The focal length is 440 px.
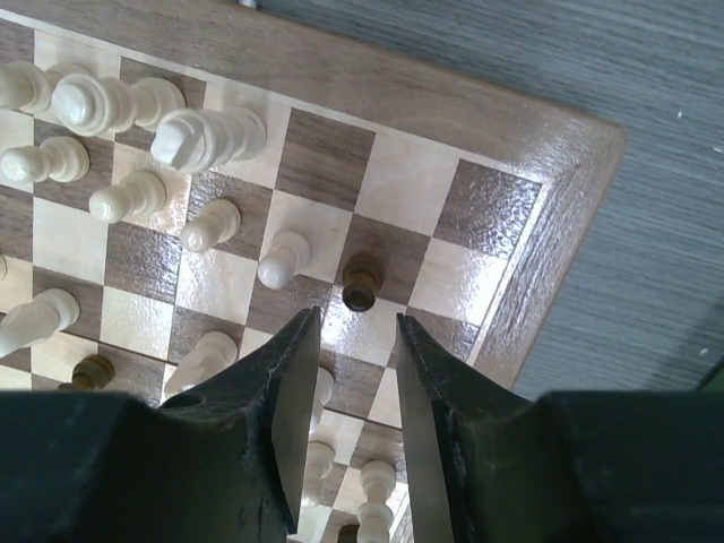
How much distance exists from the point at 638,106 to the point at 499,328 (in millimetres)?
99

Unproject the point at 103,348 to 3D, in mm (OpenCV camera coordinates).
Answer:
(-114, 34, 193)

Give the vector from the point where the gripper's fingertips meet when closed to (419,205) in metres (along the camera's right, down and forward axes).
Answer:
(0.023, -0.042, 0.012)

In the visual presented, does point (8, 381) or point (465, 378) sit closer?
point (465, 378)

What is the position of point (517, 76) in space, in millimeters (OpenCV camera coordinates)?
(58, -73, 166)

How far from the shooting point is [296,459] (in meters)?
0.103

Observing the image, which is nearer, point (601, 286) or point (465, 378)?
point (465, 378)

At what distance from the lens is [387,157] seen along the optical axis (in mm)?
156

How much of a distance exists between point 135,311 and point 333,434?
101 millimetres

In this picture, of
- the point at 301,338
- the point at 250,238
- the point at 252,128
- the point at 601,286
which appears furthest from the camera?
the point at 601,286

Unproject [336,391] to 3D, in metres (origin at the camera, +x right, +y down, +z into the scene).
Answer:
(-0.012, 0.052, 0.192)

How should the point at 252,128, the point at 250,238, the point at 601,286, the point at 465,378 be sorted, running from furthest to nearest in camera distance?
the point at 601,286
the point at 250,238
the point at 252,128
the point at 465,378

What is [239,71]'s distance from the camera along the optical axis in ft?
0.490

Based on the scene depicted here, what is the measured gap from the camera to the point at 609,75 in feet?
0.535

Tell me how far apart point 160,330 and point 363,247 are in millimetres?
95

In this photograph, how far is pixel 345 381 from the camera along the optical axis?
189mm

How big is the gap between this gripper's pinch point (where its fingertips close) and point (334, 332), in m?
0.034

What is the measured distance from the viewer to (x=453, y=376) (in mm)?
90

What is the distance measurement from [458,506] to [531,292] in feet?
0.397

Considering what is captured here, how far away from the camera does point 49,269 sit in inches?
7.14

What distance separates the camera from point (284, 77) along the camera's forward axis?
14.9cm

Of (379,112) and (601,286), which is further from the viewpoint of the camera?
(601,286)

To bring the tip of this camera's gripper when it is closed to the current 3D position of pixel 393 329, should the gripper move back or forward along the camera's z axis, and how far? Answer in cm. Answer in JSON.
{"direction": "forward", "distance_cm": 3.0}

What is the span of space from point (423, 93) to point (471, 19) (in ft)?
0.129

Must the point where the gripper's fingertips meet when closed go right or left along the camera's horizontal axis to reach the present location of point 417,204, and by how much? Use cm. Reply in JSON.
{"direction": "right", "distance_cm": 2.2}

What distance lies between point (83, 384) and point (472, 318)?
6.45 inches

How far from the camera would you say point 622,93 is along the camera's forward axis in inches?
6.50
